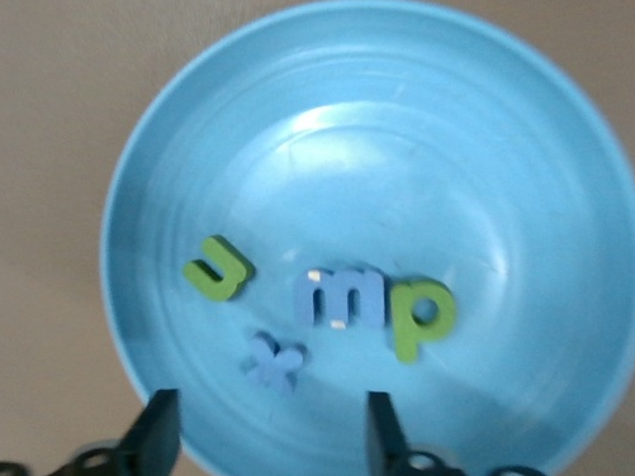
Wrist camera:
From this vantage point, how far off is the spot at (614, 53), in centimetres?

17.8

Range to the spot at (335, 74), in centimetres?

18.3

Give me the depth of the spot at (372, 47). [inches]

6.9

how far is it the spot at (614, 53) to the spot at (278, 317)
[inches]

6.4

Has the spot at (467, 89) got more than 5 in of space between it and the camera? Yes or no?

Yes.

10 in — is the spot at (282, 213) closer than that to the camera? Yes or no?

Yes.

